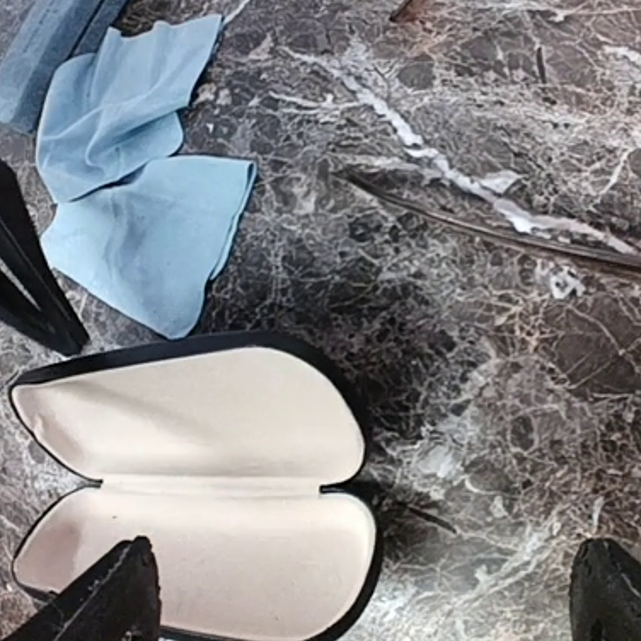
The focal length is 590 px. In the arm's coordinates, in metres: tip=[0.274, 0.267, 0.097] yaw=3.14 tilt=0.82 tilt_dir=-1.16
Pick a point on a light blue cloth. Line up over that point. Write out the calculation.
Light blue cloth: at (115, 99)
Going straight down, the gripper lands at: (477, 519)
Error right in the picture ≈ -0.187 m
Error up in the picture ≈ 0.206 m
Picture right, in the arm's axes = (cos(yaw), sin(yaw)) = (cos(3.14), sin(3.14)) = (-1.000, 0.002)
Picture up, in the arm's axes = (-sin(yaw), cos(yaw)) = (-0.002, -1.000)
Move = error right · picture right + error up · picture up = -0.187 · (-1.000, 0.002) + 0.206 · (-0.002, -1.000) = (0.187, -0.206) m
New position = tip + move = (0.274, 0.267) + (0.187, -0.206) = (0.461, 0.061) m
Length of the move = √(0.187² + (-0.206)²) = 0.278 m
Already lined up (within 0.02 m)? 0.278 ≥ 0.02, so no
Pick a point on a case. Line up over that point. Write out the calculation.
Case: at (220, 445)
Going straight down, the gripper lands at: (477, 519)
Error right in the picture ≈ -0.081 m
Error up in the picture ≈ 0.024 m
Picture right, in the arm's axes = (cos(yaw), sin(yaw)) = (cos(3.14), sin(3.14)) = (-1.000, 0.002)
Picture up, in the arm's axes = (-sin(yaw), cos(yaw)) = (-0.002, -1.000)
Move = error right · picture right + error up · picture up = -0.081 · (-1.000, 0.002) + 0.024 · (-0.002, -1.000) = (0.081, -0.024) m
New position = tip + move = (0.274, 0.267) + (0.081, -0.024) = (0.355, 0.243) m
Length of the move = √(0.081² + (-0.024)²) = 0.084 m
Already lined up (within 0.02 m)? 0.084 ≥ 0.02, so no
